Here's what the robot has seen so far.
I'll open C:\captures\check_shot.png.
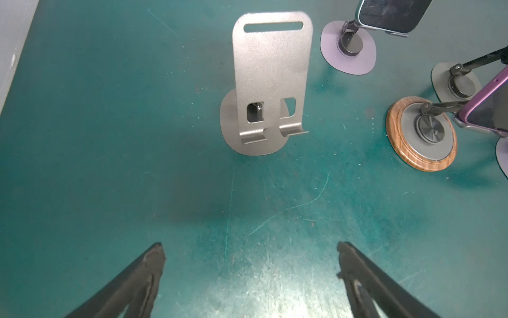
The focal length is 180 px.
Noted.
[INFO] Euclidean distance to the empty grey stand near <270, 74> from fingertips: 115 millimeters
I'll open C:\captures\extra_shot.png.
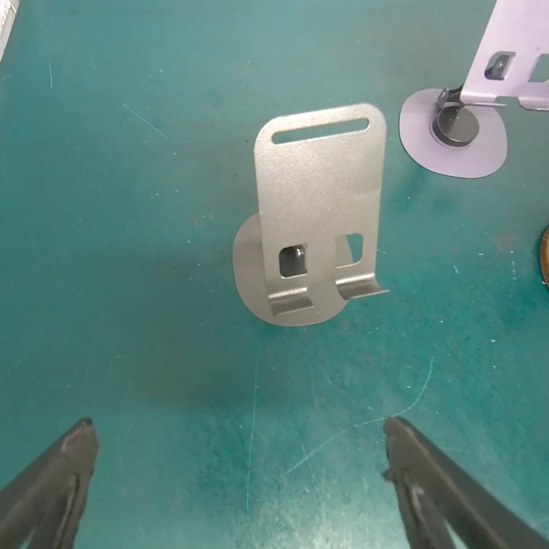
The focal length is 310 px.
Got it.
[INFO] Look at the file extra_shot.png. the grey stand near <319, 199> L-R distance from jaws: 38 millimeters right
